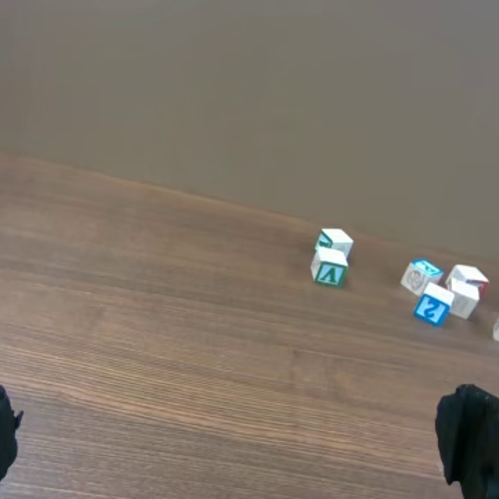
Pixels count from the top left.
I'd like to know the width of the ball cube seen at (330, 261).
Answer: Looks like 4 centimetres.
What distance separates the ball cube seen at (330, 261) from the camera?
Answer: 49 centimetres or so.
